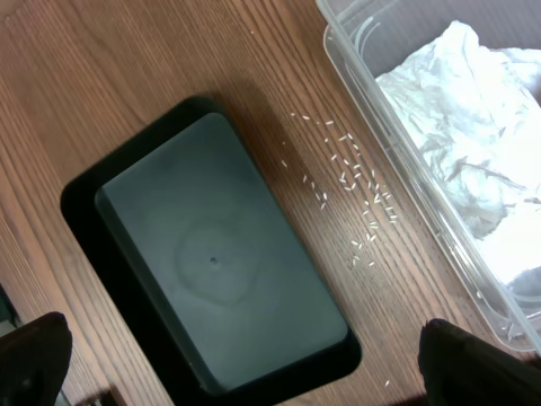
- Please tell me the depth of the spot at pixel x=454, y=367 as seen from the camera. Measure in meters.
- Approximately 0.083 m.
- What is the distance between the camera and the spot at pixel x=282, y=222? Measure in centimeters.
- Approximately 34.8 cm.
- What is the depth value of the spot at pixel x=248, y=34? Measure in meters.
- Approximately 0.335 m.
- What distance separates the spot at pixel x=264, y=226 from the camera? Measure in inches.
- Approximately 13.8 in.
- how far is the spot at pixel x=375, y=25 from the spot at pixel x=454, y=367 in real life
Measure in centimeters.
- Approximately 30.2 cm.
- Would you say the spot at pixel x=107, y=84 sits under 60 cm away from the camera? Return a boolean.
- True
